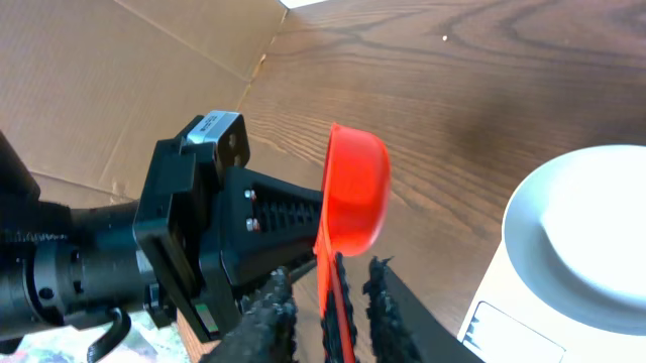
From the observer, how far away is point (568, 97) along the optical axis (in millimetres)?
320

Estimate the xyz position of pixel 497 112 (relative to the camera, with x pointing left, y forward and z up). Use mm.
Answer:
(-199, 366, 76)

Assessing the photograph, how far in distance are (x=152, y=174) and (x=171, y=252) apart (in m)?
0.036

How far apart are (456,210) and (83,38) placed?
74.6 centimetres

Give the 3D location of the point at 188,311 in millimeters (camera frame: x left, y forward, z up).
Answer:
(62, 154, -62)

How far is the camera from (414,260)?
37.7 cm

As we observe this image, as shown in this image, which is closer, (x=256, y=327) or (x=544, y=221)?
(x=256, y=327)

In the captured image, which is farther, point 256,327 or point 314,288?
point 314,288

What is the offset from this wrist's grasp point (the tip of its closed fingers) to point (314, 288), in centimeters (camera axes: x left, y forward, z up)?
(0.8, 37.4, -12.1)

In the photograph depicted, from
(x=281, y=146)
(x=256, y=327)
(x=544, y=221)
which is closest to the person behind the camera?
(x=256, y=327)

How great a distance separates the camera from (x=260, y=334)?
0.068m

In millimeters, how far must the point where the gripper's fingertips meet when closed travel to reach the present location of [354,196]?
48

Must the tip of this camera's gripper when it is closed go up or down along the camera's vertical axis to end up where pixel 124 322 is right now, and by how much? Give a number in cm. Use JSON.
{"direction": "down", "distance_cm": 3.2}

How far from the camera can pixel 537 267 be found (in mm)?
243

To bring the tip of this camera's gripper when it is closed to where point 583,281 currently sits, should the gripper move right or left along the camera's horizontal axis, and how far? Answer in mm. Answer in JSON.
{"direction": "right", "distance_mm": 192}

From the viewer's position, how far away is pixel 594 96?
1.000ft

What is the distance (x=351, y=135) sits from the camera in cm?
14.4

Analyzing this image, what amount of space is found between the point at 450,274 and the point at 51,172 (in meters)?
0.784

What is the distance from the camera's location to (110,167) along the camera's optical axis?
29.05 inches

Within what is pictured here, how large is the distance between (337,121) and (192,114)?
426mm

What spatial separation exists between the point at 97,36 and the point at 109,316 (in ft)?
2.315

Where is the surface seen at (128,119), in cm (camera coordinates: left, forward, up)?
(42.8, 72.9, 13.5)

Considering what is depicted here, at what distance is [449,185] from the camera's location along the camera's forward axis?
37.8cm

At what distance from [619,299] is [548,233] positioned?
59 mm

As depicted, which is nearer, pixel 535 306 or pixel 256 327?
pixel 256 327

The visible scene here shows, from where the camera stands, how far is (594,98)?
0.998 ft

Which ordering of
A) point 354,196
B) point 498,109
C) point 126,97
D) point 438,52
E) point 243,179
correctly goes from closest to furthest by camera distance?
point 354,196
point 243,179
point 498,109
point 438,52
point 126,97
